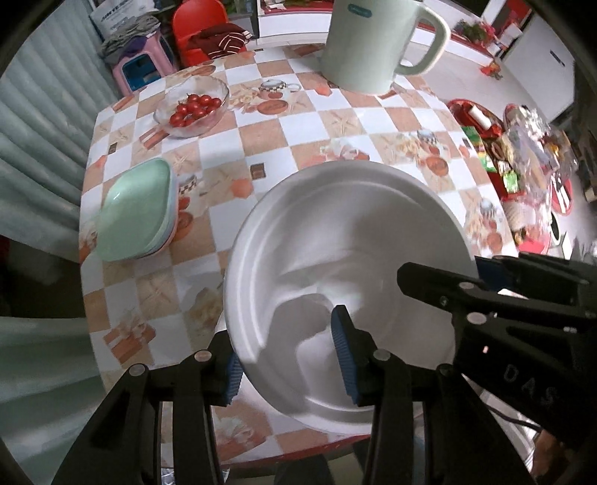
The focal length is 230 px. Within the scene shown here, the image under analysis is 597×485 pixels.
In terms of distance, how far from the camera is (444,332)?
10.3 centimetres

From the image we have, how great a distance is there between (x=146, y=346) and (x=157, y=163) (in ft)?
0.81

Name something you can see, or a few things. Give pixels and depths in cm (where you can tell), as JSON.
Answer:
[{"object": "pale green kettle", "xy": [373, 41]}, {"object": "white plate", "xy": [347, 294], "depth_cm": 13.3}, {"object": "checked tablecloth", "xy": [335, 123], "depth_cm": 31.8}]

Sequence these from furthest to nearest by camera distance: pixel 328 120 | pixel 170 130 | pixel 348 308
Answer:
pixel 328 120 > pixel 170 130 > pixel 348 308

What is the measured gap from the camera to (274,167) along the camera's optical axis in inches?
11.72

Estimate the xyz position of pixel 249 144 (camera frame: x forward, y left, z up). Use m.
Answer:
(0.304, 0.064, 0.161)

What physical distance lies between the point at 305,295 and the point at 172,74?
53.5cm

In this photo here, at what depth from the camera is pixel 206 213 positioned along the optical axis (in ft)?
0.93

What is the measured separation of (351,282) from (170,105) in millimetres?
393

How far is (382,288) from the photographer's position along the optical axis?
0.14 metres

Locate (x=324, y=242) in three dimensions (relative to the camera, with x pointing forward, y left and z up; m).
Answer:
(0.130, -0.018, 0.007)

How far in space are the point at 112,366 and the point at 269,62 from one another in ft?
2.02

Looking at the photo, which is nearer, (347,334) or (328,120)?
(347,334)

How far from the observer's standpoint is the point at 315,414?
0.275 feet

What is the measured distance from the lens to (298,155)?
0.30 m

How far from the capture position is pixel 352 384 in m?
0.07

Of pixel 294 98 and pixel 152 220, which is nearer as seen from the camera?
pixel 152 220

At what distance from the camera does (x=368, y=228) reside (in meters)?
0.13
